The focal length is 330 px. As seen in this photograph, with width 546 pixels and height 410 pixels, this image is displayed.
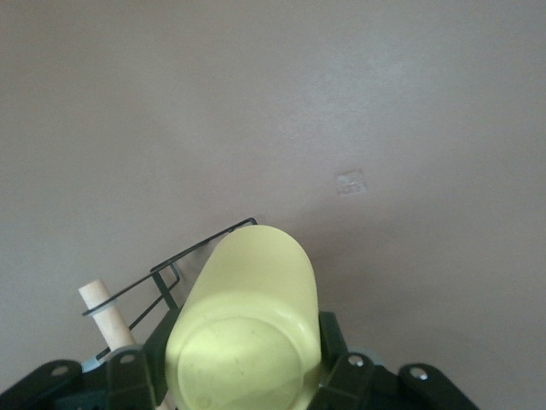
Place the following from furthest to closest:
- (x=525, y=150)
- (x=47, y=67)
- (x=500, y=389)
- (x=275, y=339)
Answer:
1. (x=47, y=67)
2. (x=500, y=389)
3. (x=525, y=150)
4. (x=275, y=339)

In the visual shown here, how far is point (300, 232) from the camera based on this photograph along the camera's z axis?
1.130ft

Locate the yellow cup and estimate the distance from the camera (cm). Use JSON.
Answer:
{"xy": [248, 325], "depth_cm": 12.1}

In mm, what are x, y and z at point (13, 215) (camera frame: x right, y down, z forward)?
(-318, 11, 397)

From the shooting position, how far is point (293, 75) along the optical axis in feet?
1.080

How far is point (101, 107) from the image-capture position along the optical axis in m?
0.364

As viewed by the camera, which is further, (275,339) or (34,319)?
(34,319)

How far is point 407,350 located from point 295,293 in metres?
0.264

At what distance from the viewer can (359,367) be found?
0.108m

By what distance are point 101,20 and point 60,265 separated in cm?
28.4

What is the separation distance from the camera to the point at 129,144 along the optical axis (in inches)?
14.32

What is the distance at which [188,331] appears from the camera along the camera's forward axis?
0.124 meters

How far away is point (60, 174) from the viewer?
0.381m

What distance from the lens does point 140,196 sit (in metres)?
0.368

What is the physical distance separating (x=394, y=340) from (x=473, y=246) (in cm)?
12.3

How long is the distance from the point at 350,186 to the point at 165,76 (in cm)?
22.7

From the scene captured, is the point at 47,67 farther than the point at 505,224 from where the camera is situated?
Yes

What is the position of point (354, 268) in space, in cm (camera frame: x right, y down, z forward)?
(8.2, 6.4, 34.0)
